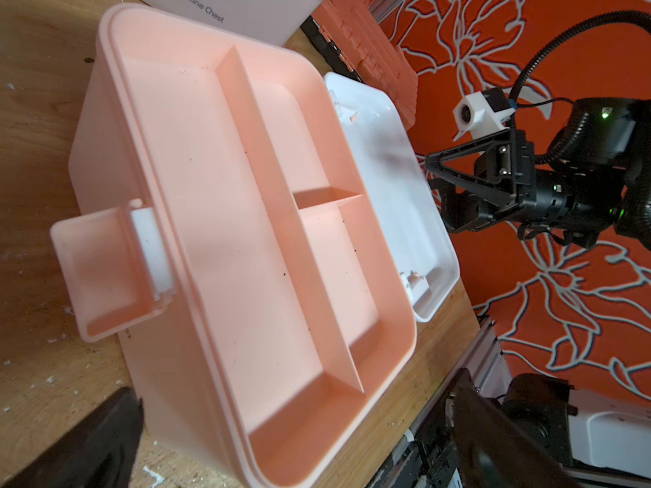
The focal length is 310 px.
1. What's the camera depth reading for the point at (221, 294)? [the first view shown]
around 6.0 inches
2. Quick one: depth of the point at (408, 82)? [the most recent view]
around 24.2 inches
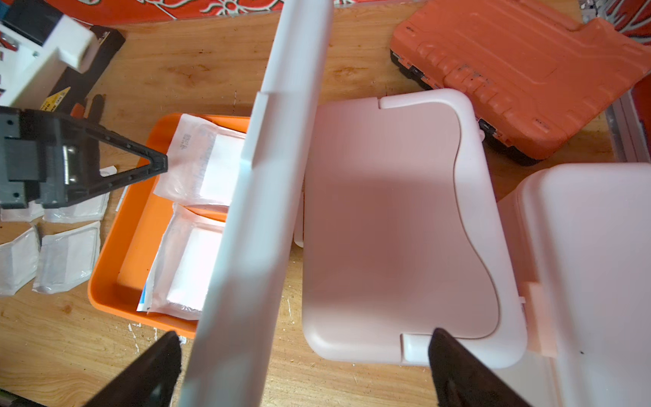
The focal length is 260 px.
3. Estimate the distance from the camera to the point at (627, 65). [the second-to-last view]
around 20.8 inches
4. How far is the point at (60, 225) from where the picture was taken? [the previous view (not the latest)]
around 3.7 inches
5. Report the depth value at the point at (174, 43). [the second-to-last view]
around 5.7 inches
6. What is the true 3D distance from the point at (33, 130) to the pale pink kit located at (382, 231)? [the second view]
around 11.0 inches
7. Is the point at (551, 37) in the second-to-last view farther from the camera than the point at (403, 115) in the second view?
yes
